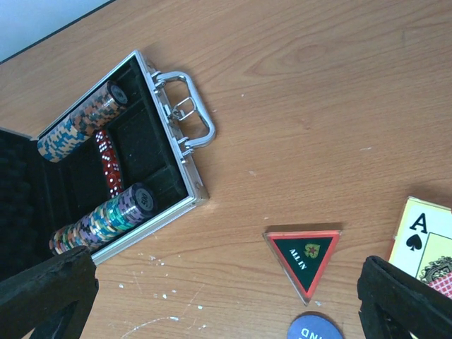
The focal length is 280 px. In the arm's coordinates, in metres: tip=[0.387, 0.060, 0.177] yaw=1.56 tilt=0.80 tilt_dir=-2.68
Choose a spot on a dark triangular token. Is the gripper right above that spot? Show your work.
Dark triangular token: at (304, 252)
Where the gripper would land: (312, 240)
Offset right in the image: about -0.007 m
Offset up in the image: about -0.010 m
Image right, in the arm's axes = (cos(yaw), sin(yaw)) = (cos(1.56), sin(1.56)) = (0.011, 1.000)
Image up, in the arm's axes = (-sin(yaw), cos(yaw)) = (-1.000, 0.011)
Move = offset right * image right + offset up * image up = -0.007 * (0.011, 1.000) + (-0.010) * (-1.000, 0.011) = (0.010, -0.007) m
New position = tip + move = (0.387, 0.060) + (0.010, -0.007) = (0.397, 0.053) m
Distance to move = sqrt(0.010^2 + (-0.007)^2) = 0.012 m
Lined up (within 0.02 m)? 0.012 < 0.02, so yes
